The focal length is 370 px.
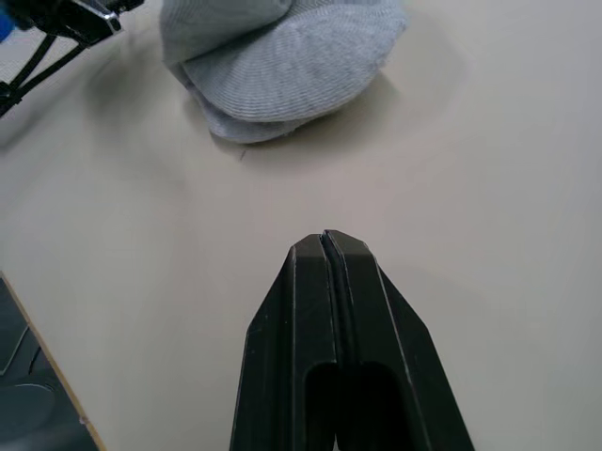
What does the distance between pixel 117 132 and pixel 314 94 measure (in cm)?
14.2

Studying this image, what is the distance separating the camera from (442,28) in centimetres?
16.5

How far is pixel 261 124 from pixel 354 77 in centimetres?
4.4

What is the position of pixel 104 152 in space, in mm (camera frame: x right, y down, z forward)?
(-115, -41, 215)

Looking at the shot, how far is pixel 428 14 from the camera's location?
0.569 feet

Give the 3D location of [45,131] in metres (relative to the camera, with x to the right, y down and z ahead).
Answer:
(-0.185, -0.066, 0.264)

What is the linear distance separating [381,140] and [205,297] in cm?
8.7

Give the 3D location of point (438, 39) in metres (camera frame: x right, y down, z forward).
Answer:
(0.061, -0.080, 0.161)

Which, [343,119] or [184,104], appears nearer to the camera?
[343,119]

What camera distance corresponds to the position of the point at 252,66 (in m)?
0.163

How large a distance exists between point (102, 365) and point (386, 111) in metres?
0.143

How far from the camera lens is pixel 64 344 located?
0.141 metres

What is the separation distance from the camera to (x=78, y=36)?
17.0 centimetres

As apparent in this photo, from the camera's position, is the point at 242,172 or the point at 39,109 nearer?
the point at 242,172

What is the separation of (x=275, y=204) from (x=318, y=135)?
36mm

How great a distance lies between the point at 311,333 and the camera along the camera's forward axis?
59 millimetres

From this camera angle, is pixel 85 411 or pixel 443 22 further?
pixel 443 22

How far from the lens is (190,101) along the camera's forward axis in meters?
0.211

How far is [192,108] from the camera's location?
0.206 meters

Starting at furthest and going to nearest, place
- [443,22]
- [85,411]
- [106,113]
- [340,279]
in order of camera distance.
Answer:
1. [106,113]
2. [443,22]
3. [85,411]
4. [340,279]

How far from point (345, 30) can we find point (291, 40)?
0.079 ft

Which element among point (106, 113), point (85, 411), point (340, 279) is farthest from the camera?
point (106, 113)

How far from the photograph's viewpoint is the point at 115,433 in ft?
0.371
